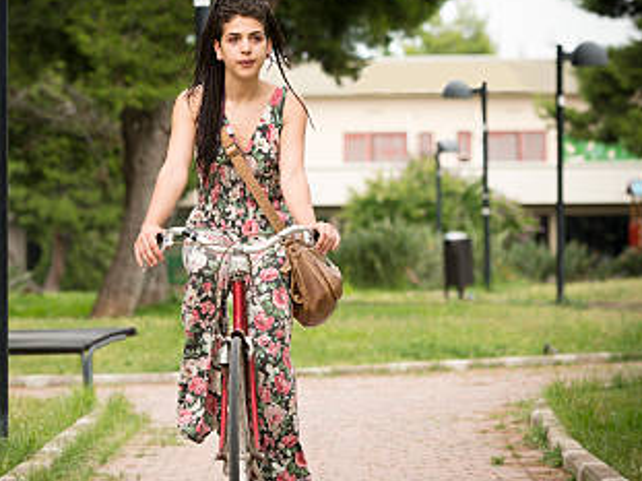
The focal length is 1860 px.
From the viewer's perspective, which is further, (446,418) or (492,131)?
(492,131)

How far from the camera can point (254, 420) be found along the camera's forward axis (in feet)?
23.4

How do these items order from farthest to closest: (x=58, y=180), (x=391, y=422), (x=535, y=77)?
1. (x=535, y=77)
2. (x=58, y=180)
3. (x=391, y=422)

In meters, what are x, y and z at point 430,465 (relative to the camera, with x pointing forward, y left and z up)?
(10.34, -0.61, -1.25)

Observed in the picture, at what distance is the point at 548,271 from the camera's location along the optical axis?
4299 centimetres

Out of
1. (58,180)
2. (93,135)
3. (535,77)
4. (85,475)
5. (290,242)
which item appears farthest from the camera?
(535,77)

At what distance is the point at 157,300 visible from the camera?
30.4 metres

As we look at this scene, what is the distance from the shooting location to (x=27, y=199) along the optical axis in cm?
5035

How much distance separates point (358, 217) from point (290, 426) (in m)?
37.2

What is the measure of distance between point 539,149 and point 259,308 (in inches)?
2282

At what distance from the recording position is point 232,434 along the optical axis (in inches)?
270

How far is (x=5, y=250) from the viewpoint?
10218 mm

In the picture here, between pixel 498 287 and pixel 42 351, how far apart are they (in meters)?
23.8

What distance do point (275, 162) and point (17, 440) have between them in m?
3.72

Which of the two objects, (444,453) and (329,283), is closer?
(329,283)

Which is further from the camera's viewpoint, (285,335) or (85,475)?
(85,475)

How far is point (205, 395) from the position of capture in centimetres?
722

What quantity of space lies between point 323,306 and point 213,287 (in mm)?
426

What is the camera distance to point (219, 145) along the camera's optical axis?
23.7ft

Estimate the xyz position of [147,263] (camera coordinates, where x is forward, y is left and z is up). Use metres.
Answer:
(6.75, 0.63, -0.08)

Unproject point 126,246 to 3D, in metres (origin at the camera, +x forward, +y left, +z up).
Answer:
(27.37, 2.86, -0.09)

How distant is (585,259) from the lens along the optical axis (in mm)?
43700

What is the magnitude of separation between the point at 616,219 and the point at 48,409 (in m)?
54.2
